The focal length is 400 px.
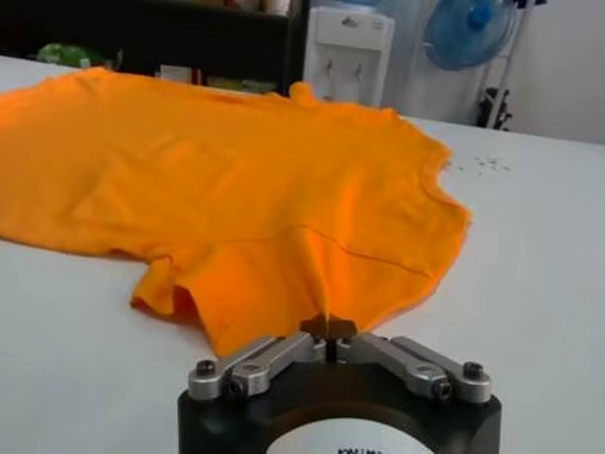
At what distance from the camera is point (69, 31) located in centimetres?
187.6

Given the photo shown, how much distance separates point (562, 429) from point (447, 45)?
1.438m

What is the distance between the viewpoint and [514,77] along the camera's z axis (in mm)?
1743

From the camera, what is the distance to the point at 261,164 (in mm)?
409

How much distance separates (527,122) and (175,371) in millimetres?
2049

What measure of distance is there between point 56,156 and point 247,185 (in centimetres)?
18.3

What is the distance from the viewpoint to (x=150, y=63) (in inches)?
74.49

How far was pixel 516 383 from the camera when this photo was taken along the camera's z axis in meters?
0.206

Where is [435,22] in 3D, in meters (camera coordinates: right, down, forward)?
(0.465, -0.712, 1.400)

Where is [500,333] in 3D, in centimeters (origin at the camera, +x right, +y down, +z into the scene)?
(11.8, 6.3, 23.7)

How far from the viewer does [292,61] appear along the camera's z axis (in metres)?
1.563

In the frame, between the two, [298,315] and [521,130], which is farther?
[521,130]

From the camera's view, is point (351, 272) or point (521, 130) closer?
point (351, 272)

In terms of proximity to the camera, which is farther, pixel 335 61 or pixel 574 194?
pixel 335 61

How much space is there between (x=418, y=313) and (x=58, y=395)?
0.628 ft

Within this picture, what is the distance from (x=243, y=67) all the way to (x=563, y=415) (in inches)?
73.89

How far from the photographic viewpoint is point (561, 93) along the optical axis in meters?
1.749

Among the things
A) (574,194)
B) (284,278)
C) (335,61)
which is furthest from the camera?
(335,61)

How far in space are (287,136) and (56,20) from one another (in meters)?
1.958

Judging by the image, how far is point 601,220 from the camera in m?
0.384

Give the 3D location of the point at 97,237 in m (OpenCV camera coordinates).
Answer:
(-0.138, 0.007, 0.273)

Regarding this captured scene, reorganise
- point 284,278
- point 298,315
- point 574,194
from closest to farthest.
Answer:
point 298,315 < point 284,278 < point 574,194

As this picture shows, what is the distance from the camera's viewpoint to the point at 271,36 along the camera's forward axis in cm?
174.8
